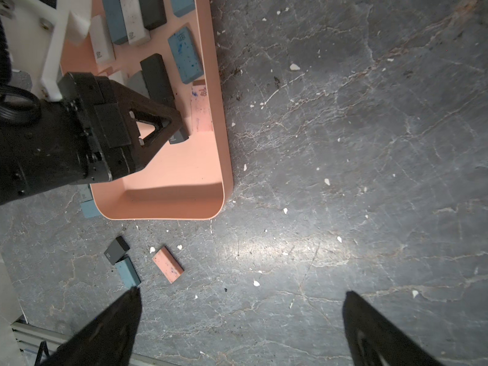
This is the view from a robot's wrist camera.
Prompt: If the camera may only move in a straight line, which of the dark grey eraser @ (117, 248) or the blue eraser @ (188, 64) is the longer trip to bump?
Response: the dark grey eraser

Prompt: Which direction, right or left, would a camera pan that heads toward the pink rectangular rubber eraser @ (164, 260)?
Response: left

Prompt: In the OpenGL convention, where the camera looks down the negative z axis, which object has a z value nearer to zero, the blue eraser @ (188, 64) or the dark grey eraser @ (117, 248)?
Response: the blue eraser

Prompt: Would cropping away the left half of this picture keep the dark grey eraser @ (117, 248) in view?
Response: no

